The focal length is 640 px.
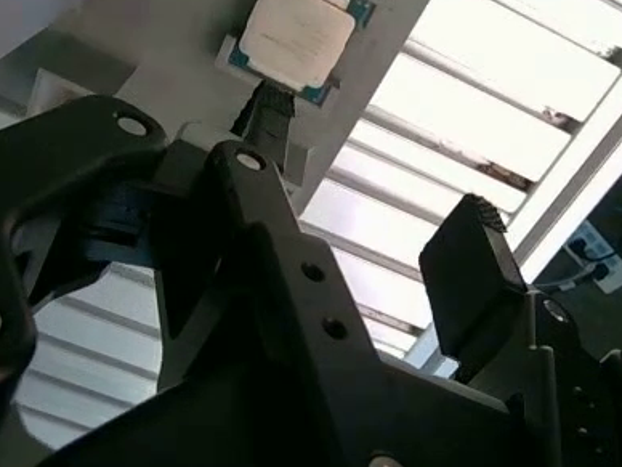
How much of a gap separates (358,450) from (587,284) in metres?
1.450

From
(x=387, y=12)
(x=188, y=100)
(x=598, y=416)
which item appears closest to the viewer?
(x=598, y=416)

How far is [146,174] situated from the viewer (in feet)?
0.347

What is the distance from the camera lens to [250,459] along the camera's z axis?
0.071 meters

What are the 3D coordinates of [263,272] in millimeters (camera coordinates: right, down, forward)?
(-6, 5, 87)

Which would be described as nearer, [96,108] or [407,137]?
[96,108]

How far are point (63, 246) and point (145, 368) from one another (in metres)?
0.356

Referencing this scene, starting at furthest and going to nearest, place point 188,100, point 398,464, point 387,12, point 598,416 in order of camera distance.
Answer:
point 188,100, point 387,12, point 598,416, point 398,464

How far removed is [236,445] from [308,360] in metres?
0.012

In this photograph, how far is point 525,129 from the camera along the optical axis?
319mm

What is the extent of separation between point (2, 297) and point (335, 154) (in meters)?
0.267

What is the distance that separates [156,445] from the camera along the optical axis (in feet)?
0.220

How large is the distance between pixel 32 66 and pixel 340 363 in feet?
0.957

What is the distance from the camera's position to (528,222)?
0.349 meters

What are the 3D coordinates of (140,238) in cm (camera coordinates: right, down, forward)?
(-2.9, 0.1, 10.8)

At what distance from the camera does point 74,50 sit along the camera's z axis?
30.3 cm

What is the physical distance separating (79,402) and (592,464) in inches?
17.30

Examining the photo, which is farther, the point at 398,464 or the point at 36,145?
the point at 36,145

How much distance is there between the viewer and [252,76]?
294 mm

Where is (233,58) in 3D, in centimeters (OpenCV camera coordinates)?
(-3.6, -8.0, 28.9)

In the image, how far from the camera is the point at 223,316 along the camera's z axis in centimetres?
9.6

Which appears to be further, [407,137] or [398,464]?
[407,137]

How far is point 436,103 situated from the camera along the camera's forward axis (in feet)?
1.029
